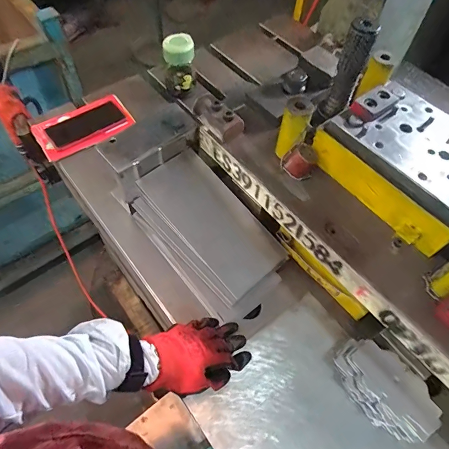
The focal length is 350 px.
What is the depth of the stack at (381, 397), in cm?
48.2
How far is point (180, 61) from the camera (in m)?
0.765
